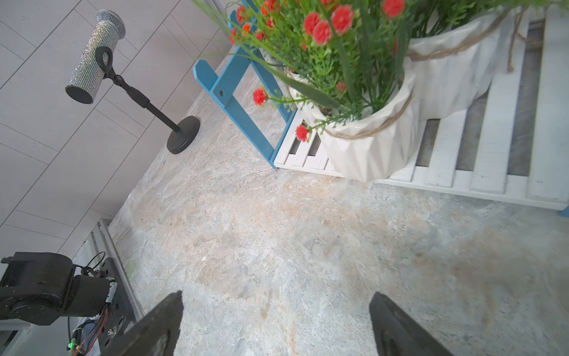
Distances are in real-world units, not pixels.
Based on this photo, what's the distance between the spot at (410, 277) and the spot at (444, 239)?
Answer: Roughly 4.4 cm in a straight line.
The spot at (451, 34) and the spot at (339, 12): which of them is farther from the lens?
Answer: The spot at (451, 34), by depth.
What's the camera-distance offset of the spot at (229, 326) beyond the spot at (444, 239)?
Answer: 7.2 cm.
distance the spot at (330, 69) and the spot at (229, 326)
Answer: Best guess: 28.1 cm.
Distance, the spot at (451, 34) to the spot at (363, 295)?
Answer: That's roughly 21.4 cm.
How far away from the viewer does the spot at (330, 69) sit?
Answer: I'd say 12.7 cm.
